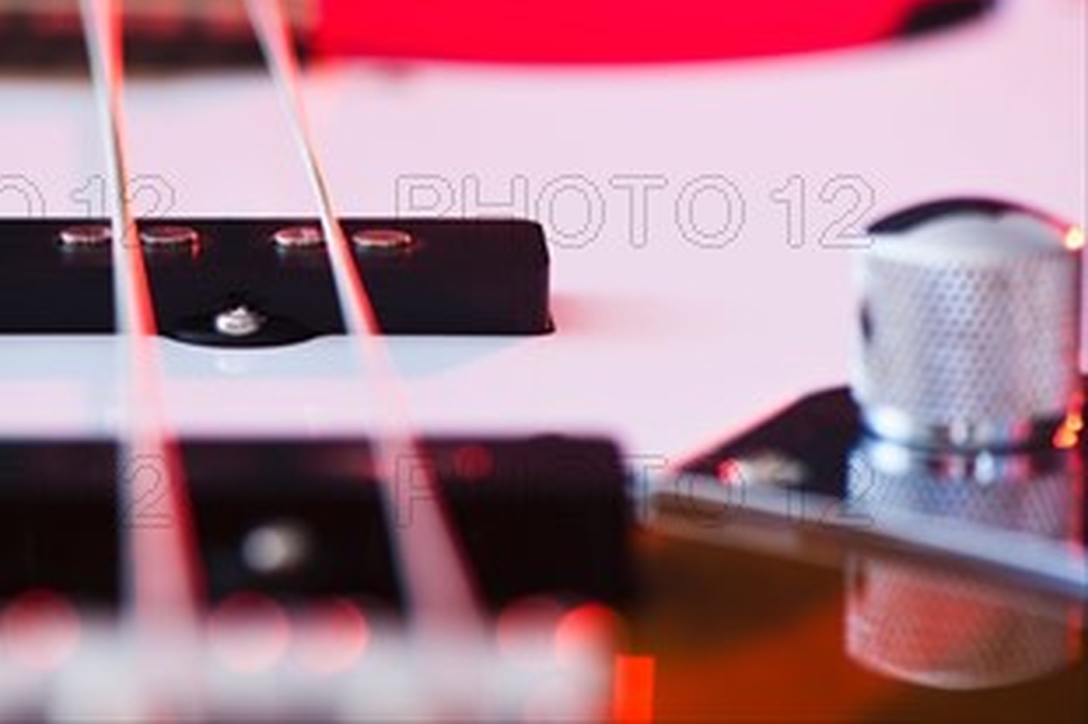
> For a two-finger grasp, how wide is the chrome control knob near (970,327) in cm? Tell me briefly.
The width of the chrome control knob near (970,327) is 2.0 cm.
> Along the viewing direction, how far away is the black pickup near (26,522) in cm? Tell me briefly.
In this image, the depth of the black pickup near (26,522) is roughly 30.7 cm.
